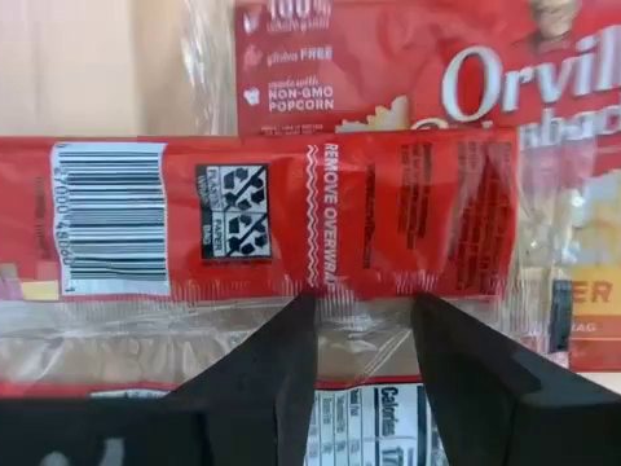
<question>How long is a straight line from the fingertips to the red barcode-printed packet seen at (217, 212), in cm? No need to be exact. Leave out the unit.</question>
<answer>5</answer>
